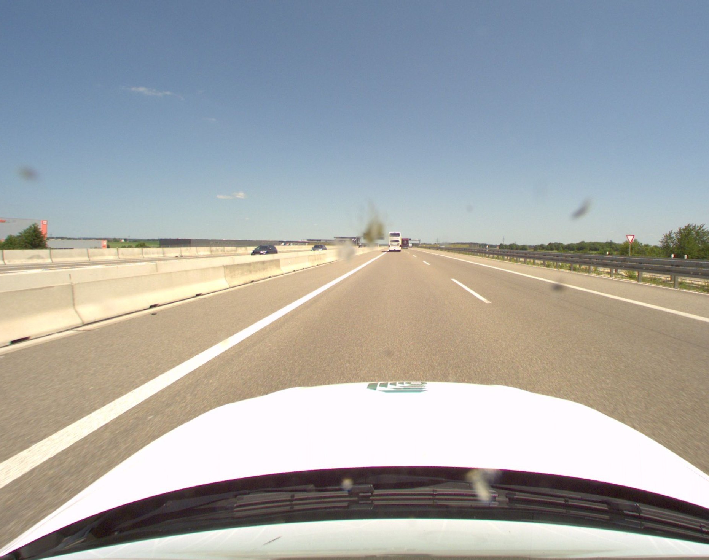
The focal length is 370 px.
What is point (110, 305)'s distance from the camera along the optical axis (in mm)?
8557

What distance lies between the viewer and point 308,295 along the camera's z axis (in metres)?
11.5

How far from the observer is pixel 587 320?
6.86 metres

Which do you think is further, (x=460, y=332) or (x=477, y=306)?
(x=477, y=306)

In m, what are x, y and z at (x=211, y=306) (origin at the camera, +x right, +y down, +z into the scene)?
(-3.47, 0.61, 9.69)

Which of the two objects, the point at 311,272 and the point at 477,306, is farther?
the point at 311,272

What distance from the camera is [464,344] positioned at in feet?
18.2

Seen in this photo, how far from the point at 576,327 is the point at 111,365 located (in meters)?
7.11

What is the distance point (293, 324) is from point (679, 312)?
26.6 ft

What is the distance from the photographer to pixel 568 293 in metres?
10.5

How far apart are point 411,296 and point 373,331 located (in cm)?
431

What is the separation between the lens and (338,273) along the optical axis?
19533 mm

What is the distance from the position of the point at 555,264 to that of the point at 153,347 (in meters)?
22.7

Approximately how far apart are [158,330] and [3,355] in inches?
75.5

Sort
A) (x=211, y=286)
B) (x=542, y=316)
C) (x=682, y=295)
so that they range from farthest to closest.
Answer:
(x=211, y=286), (x=682, y=295), (x=542, y=316)

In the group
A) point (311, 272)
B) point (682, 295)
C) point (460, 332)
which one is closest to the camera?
point (460, 332)

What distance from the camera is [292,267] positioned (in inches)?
844

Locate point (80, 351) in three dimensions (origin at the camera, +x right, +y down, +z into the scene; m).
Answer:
(-3.95, 0.99, 5.97)

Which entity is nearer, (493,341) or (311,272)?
(493,341)

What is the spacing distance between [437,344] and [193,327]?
455cm

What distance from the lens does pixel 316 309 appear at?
29.3 feet

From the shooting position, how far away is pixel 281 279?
1685 centimetres

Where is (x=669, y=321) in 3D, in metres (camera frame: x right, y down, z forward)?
(6.04, 0.79, 6.58)
